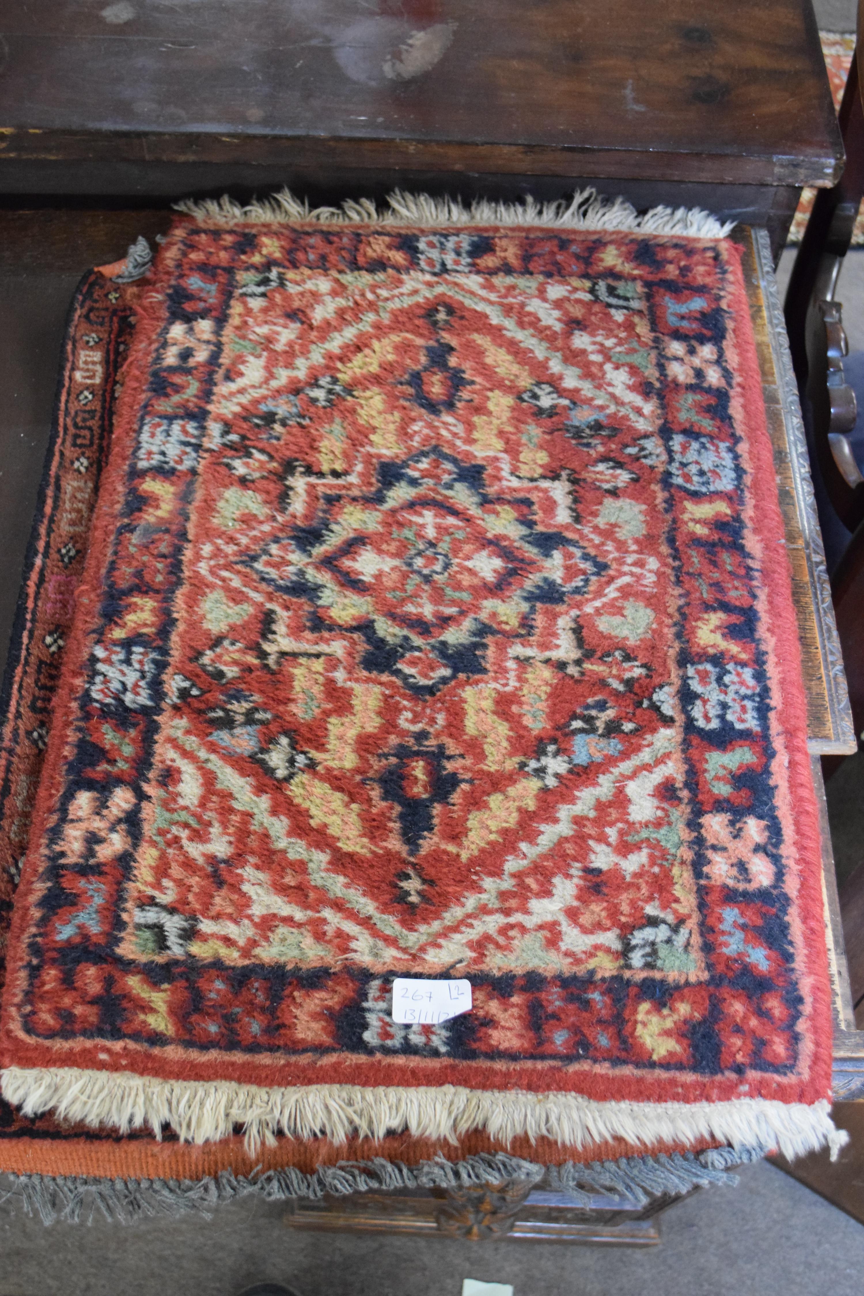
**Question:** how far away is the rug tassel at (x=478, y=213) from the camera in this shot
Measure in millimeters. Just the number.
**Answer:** 1405

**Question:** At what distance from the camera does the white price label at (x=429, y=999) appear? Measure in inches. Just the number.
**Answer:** 43.3

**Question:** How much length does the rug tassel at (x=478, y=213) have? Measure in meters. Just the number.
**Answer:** 0.546

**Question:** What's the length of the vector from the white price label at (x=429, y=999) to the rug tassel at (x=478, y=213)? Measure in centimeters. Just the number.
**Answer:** 75.9

